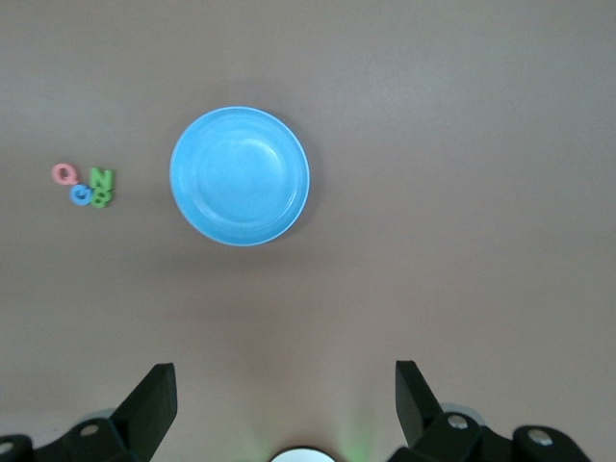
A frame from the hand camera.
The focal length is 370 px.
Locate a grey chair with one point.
There isn't a grey chair in this view.
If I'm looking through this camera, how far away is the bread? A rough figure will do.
No bread in view, so I can't say.
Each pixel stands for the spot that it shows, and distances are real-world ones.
What is the direct line distance between pixel 230,226 and pixel 449,122? A rough figure will do.
35 cm
For this image, determine the depth of pixel 338,417. A rough figure will do.
65 cm
At which pixel can you see the blue plate, and how far away, in centimetres?
240,176, 55 cm
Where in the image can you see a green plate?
I don't see any green plate in this image.
Where in the image do you see any uppercase letters, and how far from the camera (in centimetres)?
81,195, 56 cm
